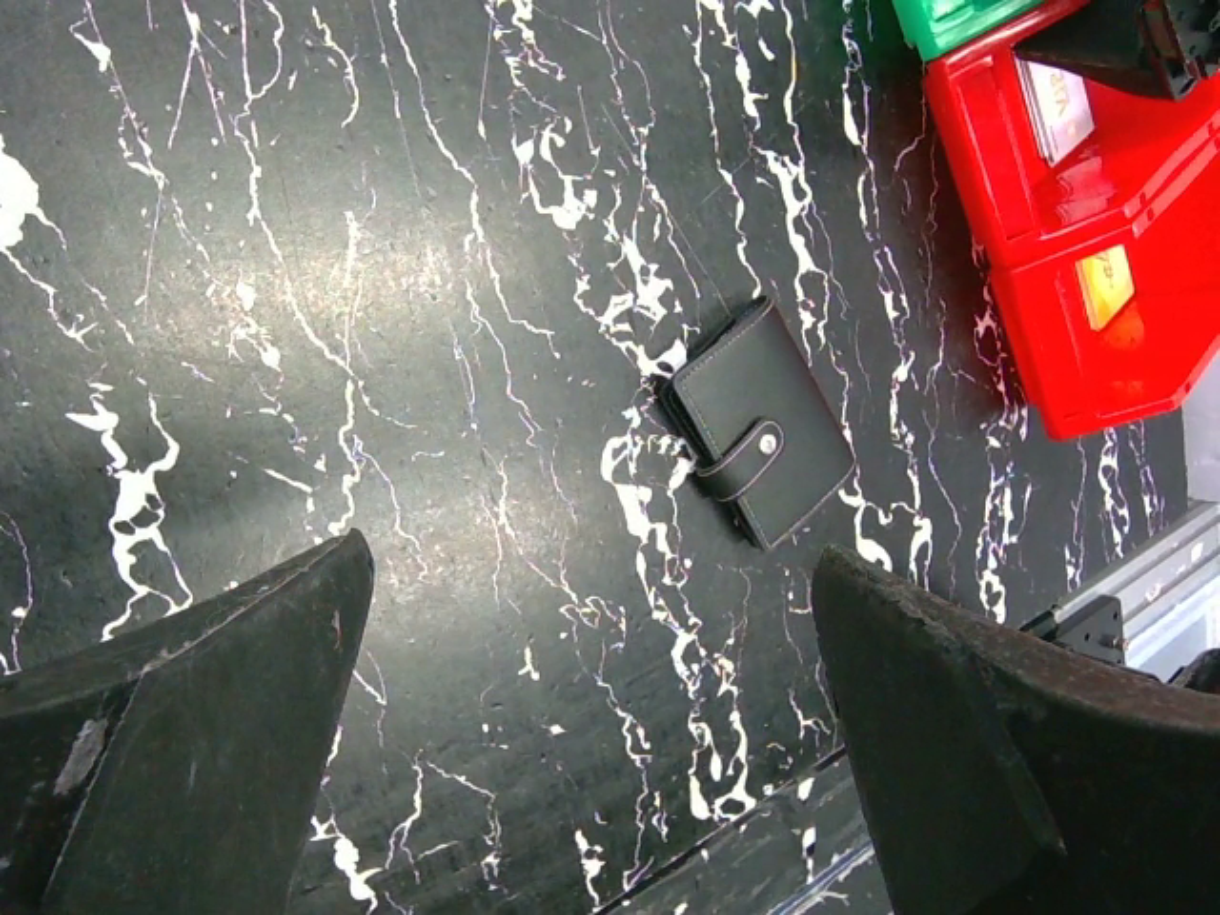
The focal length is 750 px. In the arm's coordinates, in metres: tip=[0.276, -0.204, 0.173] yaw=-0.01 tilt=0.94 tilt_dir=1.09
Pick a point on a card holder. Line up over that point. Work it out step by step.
Card holder: at (752, 410)
Going straight down, the gripper lands at: (375, 488)
Offset right in the image ≈ 0.176 m
Offset up in the image ≈ 0.030 m
Image right, in the arm's axes = (cos(yaw), sin(yaw)) = (cos(-0.01), sin(-0.01)) = (1.000, -0.010)
Image up, in the arm's axes = (-sin(yaw), cos(yaw)) = (0.010, 1.000)
Move = offset right × image right + offset up × image up = 0.176 × (1.000, -0.010) + 0.030 × (0.010, 1.000) = (0.176, 0.028) m
Goal = tip + move = (0.276, -0.204) + (0.176, 0.028) = (0.452, -0.176) m
Distance to move = √(0.176² + 0.028²) = 0.178 m
Already lined up (within 0.02 m)? 0.178 ≥ 0.02, so no
